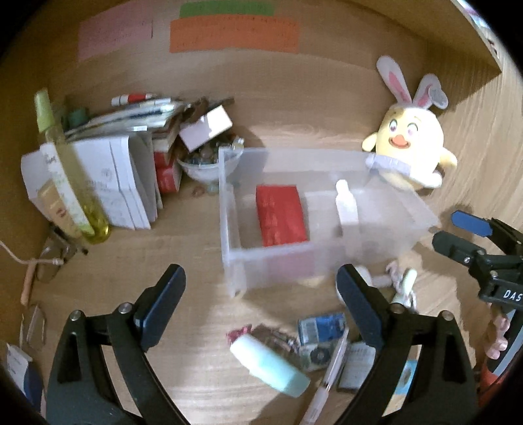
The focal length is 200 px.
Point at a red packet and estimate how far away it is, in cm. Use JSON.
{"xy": [281, 216], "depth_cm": 24.6}
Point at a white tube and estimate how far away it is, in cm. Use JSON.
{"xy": [347, 204], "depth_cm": 27.8}
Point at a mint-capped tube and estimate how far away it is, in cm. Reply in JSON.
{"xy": [270, 365], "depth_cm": 12.3}
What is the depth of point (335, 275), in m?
0.213
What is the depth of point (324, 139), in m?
0.386
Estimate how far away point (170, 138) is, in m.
0.237
